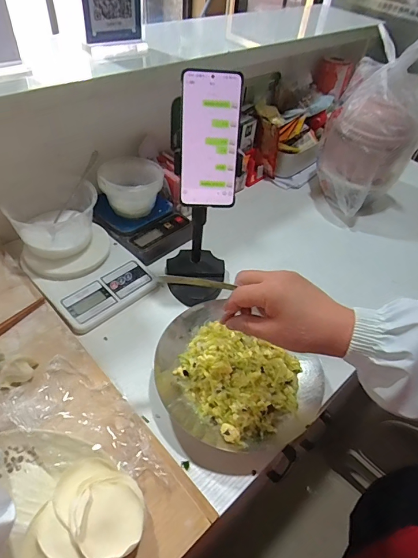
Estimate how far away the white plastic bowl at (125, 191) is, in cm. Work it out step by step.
Opposite edges: (96, 182), (163, 182)
Actual size across the view ≈ 13.0 cm
Size in pixels = 163 − 96 = 67 px
Focal length ≈ 370 px
Depth = focal length × actual size ÷ size in pixels = 370 × 13.0 ÷ 67 = 71.8 cm
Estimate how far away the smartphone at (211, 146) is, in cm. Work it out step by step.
Opposite edges: (213, 70), (207, 206)
Actual size across the view ≈ 17.2 cm
Size in pixels = √((213 − 207)² + (206 − 70)²) = 136 px
Depth = focal length × actual size ÷ size in pixels = 370 × 17.2 ÷ 136 = 46.8 cm
